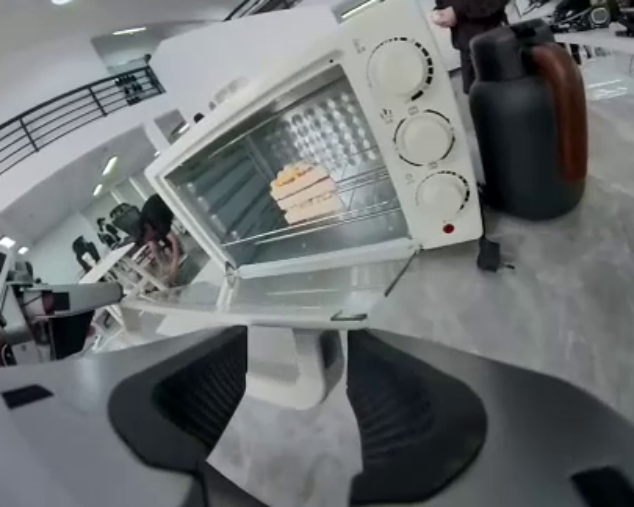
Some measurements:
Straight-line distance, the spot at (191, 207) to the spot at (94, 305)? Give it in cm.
22.0
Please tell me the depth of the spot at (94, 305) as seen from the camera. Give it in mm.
191
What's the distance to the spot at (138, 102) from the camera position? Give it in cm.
350.1
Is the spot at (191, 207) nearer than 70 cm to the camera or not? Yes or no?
yes
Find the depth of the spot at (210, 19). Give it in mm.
4184
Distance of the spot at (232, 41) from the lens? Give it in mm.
2855
